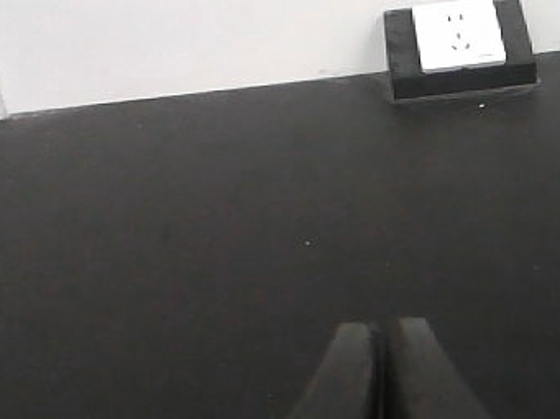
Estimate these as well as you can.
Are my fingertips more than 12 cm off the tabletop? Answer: Yes
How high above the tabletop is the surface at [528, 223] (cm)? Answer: 0.0 cm
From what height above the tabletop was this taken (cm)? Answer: 31.0 cm
